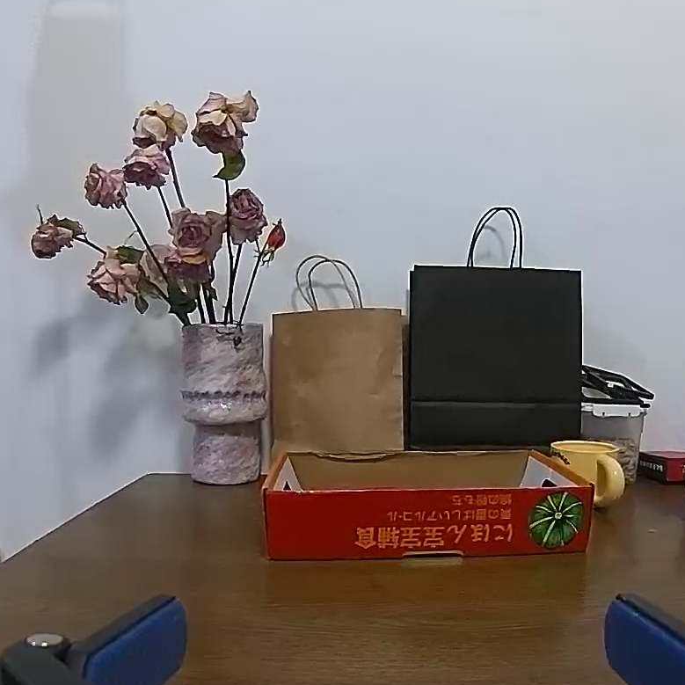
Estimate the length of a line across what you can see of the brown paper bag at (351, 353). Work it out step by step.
Physical size: about 20.8 cm
Opposite edges: (270, 355), (401, 353)
Apparent size = sqrt((401 - 270)^2 + (355 - 353)^2) = 131 px
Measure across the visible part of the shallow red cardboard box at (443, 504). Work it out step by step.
Physical size: about 32.4 cm
Opposite edges: (264, 506), (591, 503)
Apparent size = sqrt((591 - 264)^2 + (506 - 503)^2) = 327 px
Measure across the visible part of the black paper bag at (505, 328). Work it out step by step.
Physical size: about 25.4 cm
Opposite edges: (410, 328), (581, 328)
Apparent size = 581 - 410 = 171 px
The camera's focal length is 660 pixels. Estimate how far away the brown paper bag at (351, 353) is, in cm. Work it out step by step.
Distance = focal length * physical size / apparent size = 660 * 20.8 / 131 = 104.8 cm
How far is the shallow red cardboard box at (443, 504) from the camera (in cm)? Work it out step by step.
Distance = focal length * physical size / apparent size = 660 * 32.4 / 327 = 65.4 cm
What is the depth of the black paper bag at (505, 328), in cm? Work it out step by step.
Distance = focal length * physical size / apparent size = 660 * 25.4 / 171 = 98.0 cm
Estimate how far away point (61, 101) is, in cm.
97.8
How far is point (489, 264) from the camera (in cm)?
102.8
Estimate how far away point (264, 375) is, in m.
0.999
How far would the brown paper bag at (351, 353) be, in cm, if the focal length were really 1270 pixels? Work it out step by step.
Distance = focal length * physical size / apparent size = 1270 * 20.8 / 131 = 201.6 cm
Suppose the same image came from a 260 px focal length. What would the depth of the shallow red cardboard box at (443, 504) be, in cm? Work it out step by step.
Distance = focal length * physical size / apparent size = 260 * 32.4 / 327 = 25.8 cm
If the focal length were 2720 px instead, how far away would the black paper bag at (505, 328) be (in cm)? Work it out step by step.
Distance = focal length * physical size / apparent size = 2720 * 25.4 / 171 = 404.0 cm
